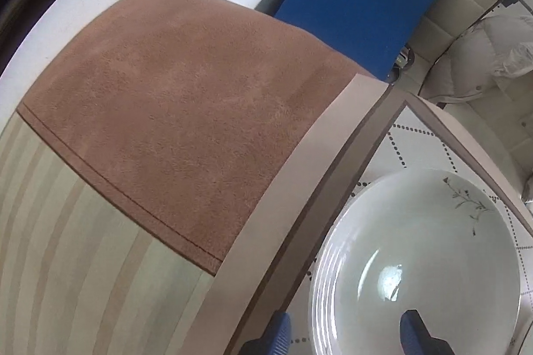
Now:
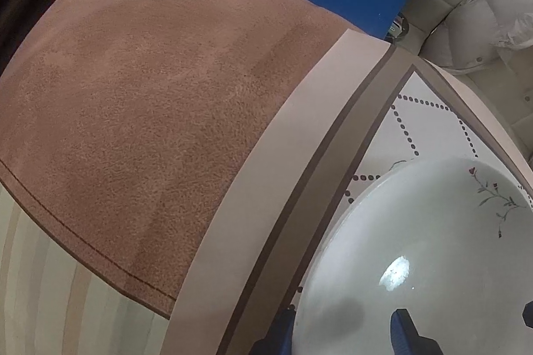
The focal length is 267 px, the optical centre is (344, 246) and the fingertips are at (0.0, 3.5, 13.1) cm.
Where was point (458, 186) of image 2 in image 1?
[437, 192]
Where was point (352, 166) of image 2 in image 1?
[356, 176]
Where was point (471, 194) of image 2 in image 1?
[447, 199]
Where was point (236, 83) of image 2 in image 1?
[275, 110]
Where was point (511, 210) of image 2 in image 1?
[482, 213]
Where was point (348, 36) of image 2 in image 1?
[357, 80]
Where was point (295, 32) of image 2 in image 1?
[318, 73]
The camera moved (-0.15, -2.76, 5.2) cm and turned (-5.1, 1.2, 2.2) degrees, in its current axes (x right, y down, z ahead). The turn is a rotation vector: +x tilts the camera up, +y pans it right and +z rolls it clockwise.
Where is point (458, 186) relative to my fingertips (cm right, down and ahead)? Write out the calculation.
Match in image 1: (437, 192)
Lens distortion: too large to triangulate
Estimated depth ~ 14.1 cm
Right of the camera ~ 6.6 cm
Down from the camera ~ -3.5 cm
Offset = (right, down, depth) - fingertips = (6.6, -3.5, 14.1) - (0.0, 3.5, 13.1) = (6.6, -7.0, 1.0) cm
Between the fingers? no
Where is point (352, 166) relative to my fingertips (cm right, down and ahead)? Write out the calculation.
Match in image 1: (356, 176)
Lens distortion: small
Without the rotation = (356, 176) rotated by (5.1, -1.2, -2.2) degrees = (347, 150)
Shift in y = 150 - 166 = -16 px
Pixels from centre = 150 - 246 = -96 px
Depth = (focal length * move down - pixels from centre * move ahead) / shift = (267 * (-2.76) - (-96) * 5.2) / (-16) = (-736.92 - (-499.2)) / (-16) = -237.72 / (-16) = 14.9 cm
Right of the camera = (x - centre x) * depth / focal length = (352 - 344) * 14.9 / 267 = 0.4 cm
Down from the camera = (y - centre y) * depth / focal length = (166 - 246) * 14.9 / 267 = -4.5 cm
Offset = (right, down, depth) - fingertips = (0.4, -4.5, 14.9) - (0.0, 3.5, 13.1) = (0.4, -8.0, 1.8) cm
Between the fingers? no
